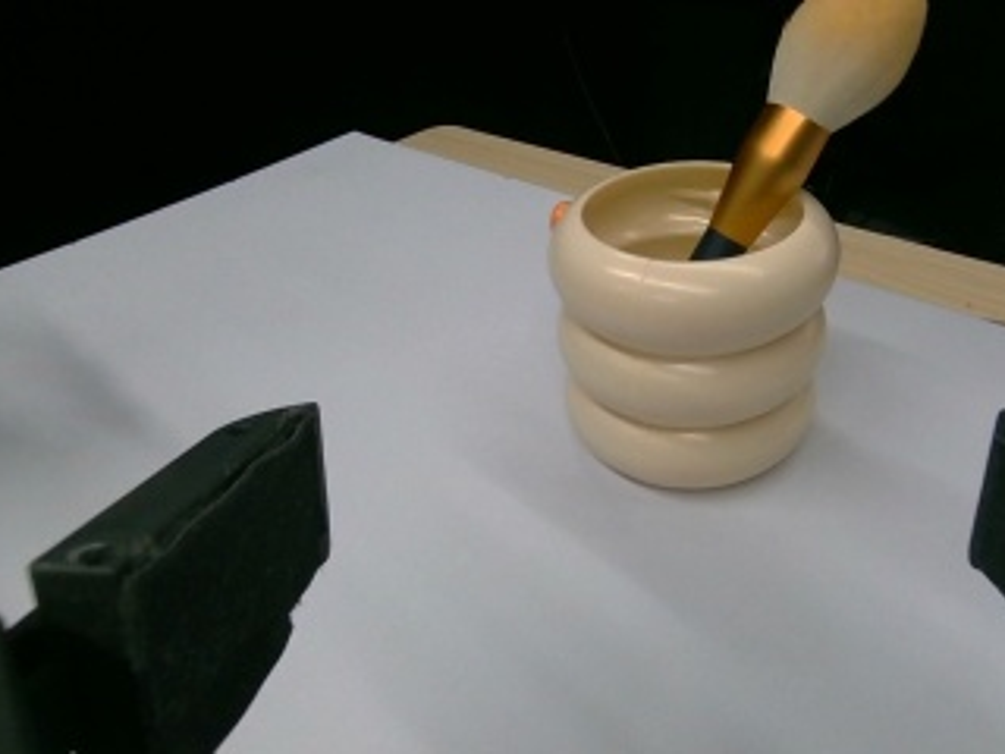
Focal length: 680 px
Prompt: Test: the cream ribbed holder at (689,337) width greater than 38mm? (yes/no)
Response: Yes.

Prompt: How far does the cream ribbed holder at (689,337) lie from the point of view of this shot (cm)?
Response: 21.4cm.

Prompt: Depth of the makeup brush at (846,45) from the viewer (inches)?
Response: 8.1in.

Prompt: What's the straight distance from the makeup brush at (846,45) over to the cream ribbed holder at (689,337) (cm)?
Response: 10.1cm.

